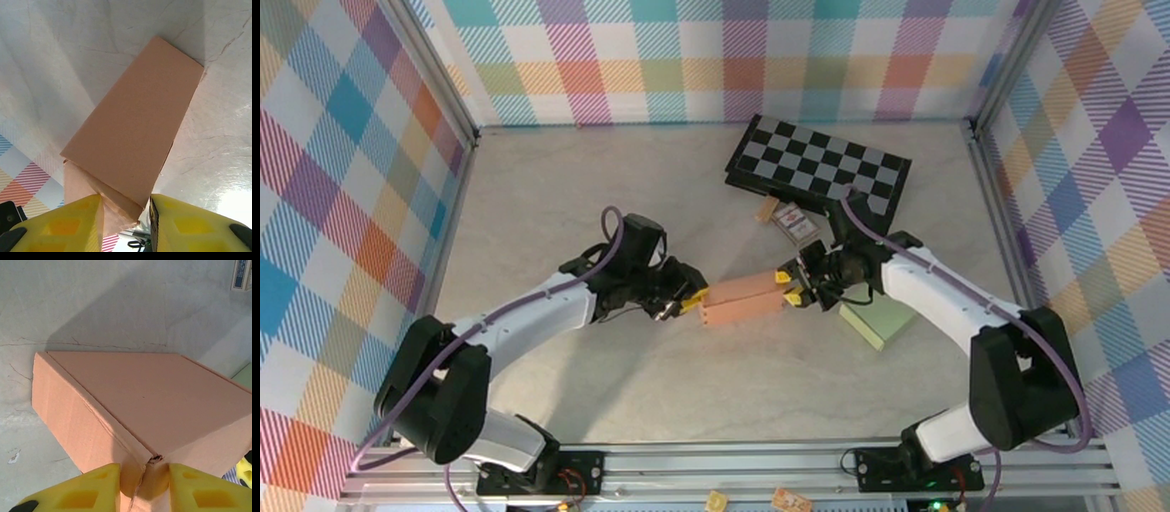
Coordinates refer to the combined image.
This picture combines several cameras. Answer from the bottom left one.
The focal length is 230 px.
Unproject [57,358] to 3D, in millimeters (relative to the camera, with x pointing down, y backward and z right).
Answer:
(-16, -142, -41)

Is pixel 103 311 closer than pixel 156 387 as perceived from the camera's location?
No

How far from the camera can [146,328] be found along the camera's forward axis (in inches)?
7.89

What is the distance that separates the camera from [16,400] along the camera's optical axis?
0.151 metres

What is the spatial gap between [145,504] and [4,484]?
0.128 metres

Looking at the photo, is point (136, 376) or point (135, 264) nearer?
point (136, 376)

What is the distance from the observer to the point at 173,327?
223 mm

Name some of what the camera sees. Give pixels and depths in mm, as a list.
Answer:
- box [152, 406]: 115 mm

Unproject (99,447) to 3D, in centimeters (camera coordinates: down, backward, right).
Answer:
(2.7, -10.3, -1.2)

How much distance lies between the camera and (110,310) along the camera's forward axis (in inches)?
6.67

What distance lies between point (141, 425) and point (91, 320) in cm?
9.5

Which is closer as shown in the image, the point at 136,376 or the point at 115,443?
the point at 115,443

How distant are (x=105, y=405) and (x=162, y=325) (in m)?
0.132

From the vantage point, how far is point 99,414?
3.92 inches

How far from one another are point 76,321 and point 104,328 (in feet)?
0.077

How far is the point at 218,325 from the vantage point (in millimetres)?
279

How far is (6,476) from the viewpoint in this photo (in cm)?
16.9

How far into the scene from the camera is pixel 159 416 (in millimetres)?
108
